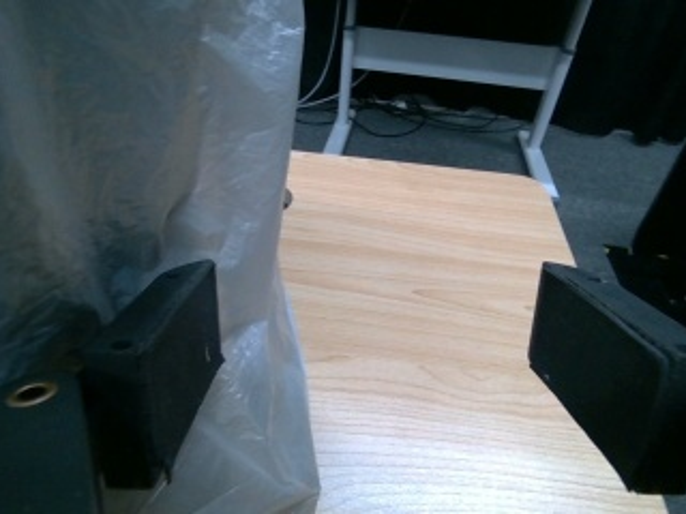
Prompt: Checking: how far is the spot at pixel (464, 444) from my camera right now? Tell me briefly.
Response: The spot at pixel (464, 444) is at a depth of 239 millimetres.

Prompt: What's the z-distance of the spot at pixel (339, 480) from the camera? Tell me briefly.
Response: Along the camera's viewing axis, the spot at pixel (339, 480) is 221 millimetres out.

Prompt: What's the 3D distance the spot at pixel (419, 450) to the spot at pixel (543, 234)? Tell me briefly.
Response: Going straight from the spot at pixel (419, 450) to the spot at pixel (543, 234) covers 220 millimetres.

